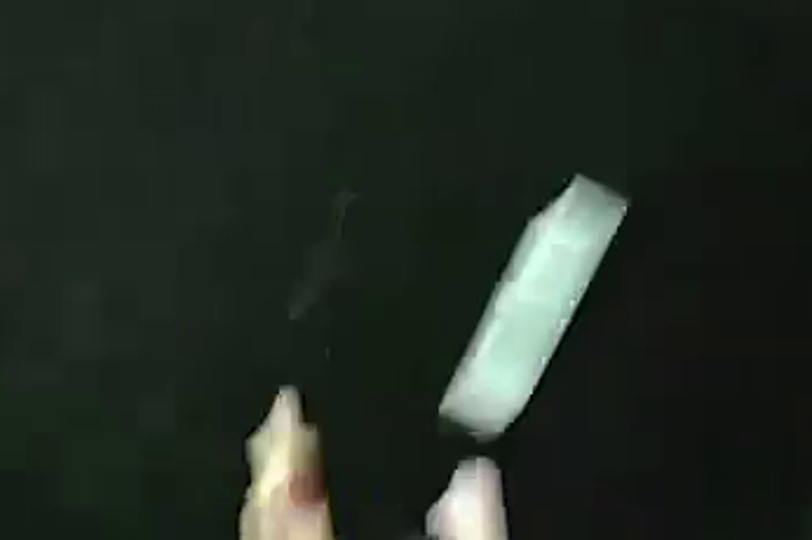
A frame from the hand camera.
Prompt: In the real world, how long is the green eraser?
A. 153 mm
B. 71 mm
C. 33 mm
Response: B

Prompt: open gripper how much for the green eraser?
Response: 21 mm.

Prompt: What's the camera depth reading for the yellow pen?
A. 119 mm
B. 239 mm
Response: B

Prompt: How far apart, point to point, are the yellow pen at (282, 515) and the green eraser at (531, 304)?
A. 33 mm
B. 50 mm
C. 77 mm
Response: C

